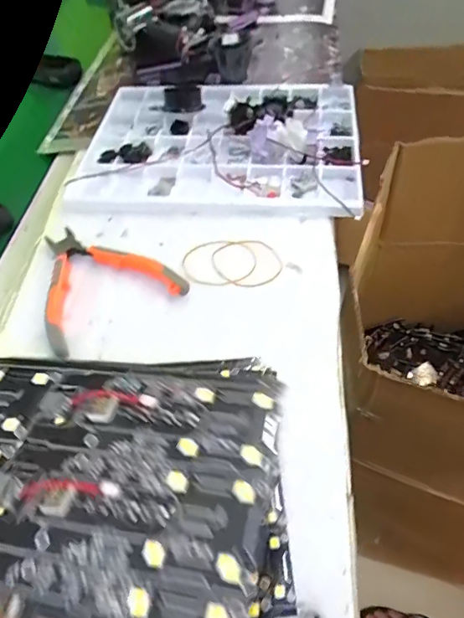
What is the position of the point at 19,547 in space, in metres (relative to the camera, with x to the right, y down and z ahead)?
(-0.070, 0.079, 0.154)

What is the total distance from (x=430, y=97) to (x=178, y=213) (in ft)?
3.459

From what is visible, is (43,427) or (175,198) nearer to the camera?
(43,427)

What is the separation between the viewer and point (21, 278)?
1.454 feet

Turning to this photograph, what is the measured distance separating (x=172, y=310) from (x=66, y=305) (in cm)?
9.4

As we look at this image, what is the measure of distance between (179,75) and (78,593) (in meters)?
0.671

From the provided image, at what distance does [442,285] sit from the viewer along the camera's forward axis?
982 mm

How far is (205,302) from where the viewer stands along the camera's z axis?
0.421 m

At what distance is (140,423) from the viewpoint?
186mm

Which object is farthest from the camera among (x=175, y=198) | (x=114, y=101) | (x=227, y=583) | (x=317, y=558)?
(x=114, y=101)

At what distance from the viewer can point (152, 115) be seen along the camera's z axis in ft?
2.014

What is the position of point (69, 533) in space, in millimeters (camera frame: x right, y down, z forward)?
(-54, 75, 156)

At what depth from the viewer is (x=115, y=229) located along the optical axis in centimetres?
48.2

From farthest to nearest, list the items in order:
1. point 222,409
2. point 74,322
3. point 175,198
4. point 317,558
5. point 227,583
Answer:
point 175,198
point 74,322
point 317,558
point 222,409
point 227,583

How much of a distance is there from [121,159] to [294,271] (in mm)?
259

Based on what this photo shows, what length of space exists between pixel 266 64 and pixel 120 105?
247 millimetres

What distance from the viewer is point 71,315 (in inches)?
16.04

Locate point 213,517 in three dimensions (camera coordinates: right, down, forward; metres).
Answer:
(-0.006, 0.069, 0.155)

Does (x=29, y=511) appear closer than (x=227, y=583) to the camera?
No

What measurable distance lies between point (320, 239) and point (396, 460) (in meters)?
0.292

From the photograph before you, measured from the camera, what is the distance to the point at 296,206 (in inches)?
19.21

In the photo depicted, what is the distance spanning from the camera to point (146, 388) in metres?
0.200

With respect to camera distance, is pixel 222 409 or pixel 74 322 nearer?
pixel 222 409
